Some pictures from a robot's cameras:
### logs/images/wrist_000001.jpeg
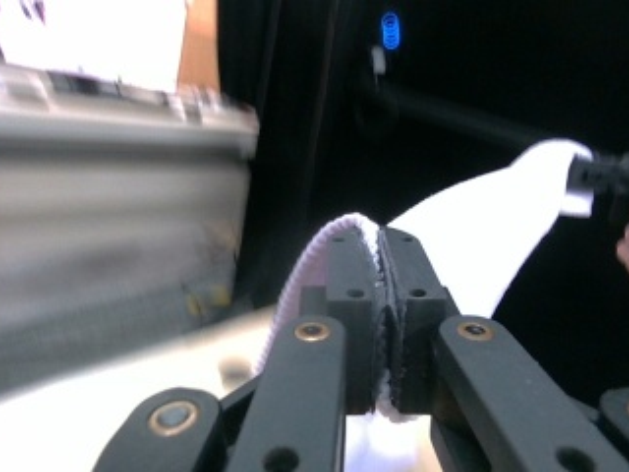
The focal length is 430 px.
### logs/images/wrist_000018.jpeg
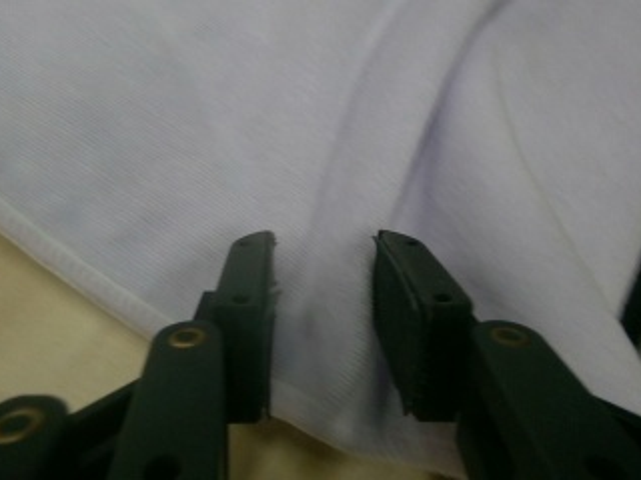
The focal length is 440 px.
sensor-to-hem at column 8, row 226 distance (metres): 0.1
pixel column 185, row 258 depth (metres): 0.1
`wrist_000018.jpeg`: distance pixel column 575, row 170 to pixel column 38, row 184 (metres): 0.2
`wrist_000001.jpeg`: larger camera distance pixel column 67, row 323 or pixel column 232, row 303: pixel column 232, row 303
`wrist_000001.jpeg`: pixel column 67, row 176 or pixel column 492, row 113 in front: pixel column 492, row 113
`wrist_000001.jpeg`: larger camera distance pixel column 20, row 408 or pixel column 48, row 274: pixel column 48, row 274
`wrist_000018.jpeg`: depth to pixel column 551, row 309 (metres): 0.1
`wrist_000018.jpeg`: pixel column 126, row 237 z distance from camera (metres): 0.1
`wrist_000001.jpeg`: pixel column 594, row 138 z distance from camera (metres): 1.0
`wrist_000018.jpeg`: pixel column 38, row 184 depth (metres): 0.1
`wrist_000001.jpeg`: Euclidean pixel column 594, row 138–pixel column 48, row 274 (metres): 1.9
